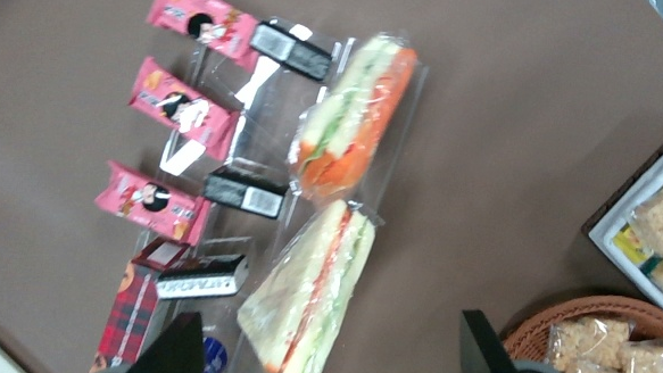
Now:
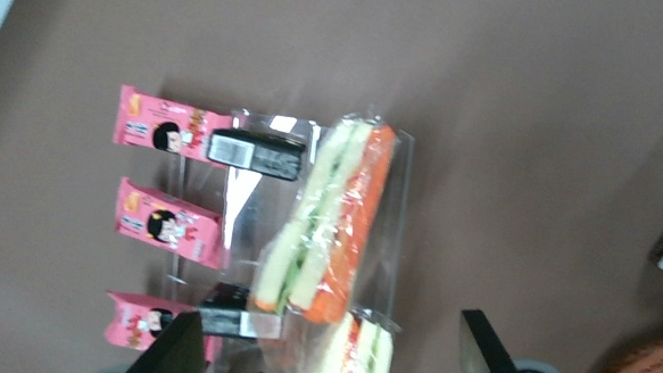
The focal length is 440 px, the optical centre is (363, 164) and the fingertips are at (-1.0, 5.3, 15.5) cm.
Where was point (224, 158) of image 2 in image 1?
[265, 47]
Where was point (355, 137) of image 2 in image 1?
[386, 49]
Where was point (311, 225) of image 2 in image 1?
[347, 103]
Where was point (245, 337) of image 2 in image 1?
[245, 209]
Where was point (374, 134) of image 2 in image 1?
[402, 51]
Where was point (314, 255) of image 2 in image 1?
[348, 122]
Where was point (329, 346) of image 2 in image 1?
[326, 221]
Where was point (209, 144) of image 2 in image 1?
[254, 34]
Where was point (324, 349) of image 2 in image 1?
[321, 223]
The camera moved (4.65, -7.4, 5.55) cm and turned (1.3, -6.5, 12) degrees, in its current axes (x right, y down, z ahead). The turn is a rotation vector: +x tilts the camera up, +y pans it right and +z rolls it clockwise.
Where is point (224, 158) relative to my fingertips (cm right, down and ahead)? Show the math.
Match in image 1: (265, 47)
Lens distortion: small
Corrected for the turn = (265, 47) rotated by (-1.3, 6.5, -12) degrees = (296, 77)
Shift in y = 77 - 158 = -81 px
Pixels from centre = 77 - 164 = -87 px
Depth = (focal length * move down - pixels from centre * move ahead) / shift = (440 * (-7.4) - (-87) * 5.55) / (-81) = (-3256 - (-482.85)) / (-81) = -2773.15 / (-81) = 34.2 cm
Right of the camera = (x - centre x) * depth / focal length = (224 - 363) * 34.2 / 440 = -10.8 cm
Down from the camera = (y - centre y) * depth / focal length = (158 - 164) * 34.2 / 440 = -0.5 cm
Offset = (right, down, depth) - fingertips = (-10.8, -0.5, 34.2) - (-1.0, 5.3, 15.5) = (-9.8, -5.8, 18.7) cm
Between the fingers? no
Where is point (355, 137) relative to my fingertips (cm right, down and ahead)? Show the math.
Match in image 1: (386, 49)
Lens distortion: small
Corrected for the turn = (386, 49) rotated by (-1.3, 6.5, -12) degrees = (412, 51)
Shift in y = 51 - 137 = -86 px
Pixels from centre = 51 - 164 = -113 px
Depth = (focal length * move down - pixels from centre * move ahead) / shift = (440 * (-7.4) - (-113) * 5.55) / (-86) = (-3256 - (-627.15)) / (-86) = -2628.85 / (-86) = 30.6 cm
Right of the camera = (x - centre x) * depth / focal length = (355 - 363) * 30.6 / 440 = -0.6 cm
Down from the camera = (y - centre y) * depth / focal length = (137 - 164) * 30.6 / 440 = -1.9 cm
Offset = (right, down, depth) - fingertips = (-0.6, -1.9, 30.6) - (-1.0, 5.3, 15.5) = (0.4, -7.2, 15.1) cm
Between the fingers? no
